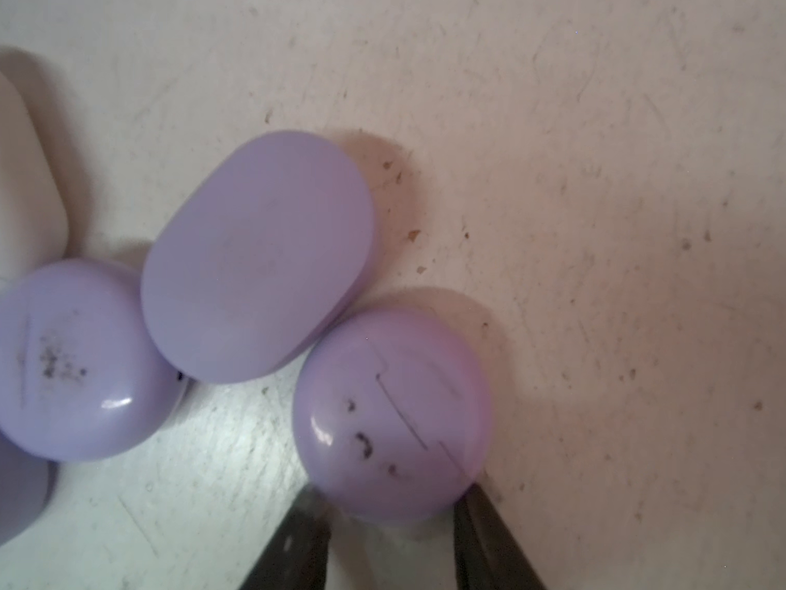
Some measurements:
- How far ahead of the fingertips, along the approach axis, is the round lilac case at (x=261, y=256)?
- 14 millimeters.
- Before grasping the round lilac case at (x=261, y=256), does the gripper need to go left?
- Yes.
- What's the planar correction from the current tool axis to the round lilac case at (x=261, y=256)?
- Left: 32 millimeters; up: 61 millimeters.
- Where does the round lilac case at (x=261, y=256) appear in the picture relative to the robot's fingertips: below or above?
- Above.
